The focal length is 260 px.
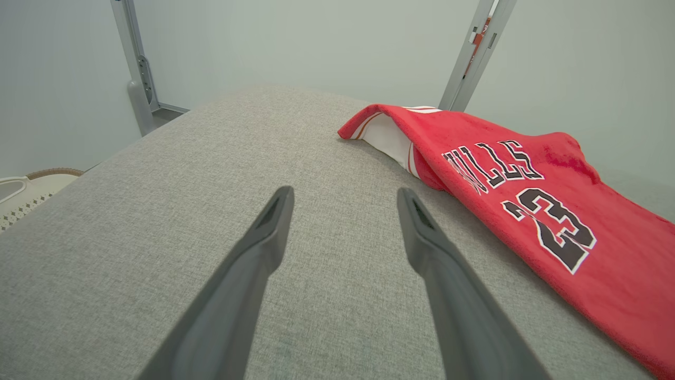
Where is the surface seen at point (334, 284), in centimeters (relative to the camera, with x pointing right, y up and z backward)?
(-0.1, -7.2, -18.2)

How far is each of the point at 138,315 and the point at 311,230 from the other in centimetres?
12.4

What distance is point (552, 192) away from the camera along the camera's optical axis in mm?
282

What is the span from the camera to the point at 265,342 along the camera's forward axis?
15.3 centimetres

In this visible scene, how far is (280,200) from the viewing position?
96 millimetres

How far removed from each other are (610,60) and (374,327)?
0.842 metres

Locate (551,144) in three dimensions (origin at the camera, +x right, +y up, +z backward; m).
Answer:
(0.276, 0.047, -0.322)

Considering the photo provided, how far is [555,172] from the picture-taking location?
0.311 m

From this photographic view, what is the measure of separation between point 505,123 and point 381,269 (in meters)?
0.721

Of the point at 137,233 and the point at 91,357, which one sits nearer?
the point at 91,357

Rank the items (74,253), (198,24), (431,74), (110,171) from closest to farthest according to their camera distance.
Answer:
1. (74,253)
2. (110,171)
3. (431,74)
4. (198,24)

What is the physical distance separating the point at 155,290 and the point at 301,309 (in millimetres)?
96

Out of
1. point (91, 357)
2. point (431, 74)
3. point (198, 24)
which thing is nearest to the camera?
point (91, 357)

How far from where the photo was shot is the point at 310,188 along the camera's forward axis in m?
0.248

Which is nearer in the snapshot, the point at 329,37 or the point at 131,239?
the point at 131,239

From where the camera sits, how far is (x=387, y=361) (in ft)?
0.505

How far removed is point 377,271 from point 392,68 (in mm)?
655

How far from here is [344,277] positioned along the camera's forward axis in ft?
0.613

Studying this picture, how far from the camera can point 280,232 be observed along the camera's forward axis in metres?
0.088

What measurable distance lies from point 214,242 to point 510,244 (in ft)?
0.766

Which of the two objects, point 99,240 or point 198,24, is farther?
point 198,24

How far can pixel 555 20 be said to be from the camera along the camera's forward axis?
0.563 m

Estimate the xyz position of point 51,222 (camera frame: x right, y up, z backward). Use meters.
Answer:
(-0.224, -0.032, -0.192)
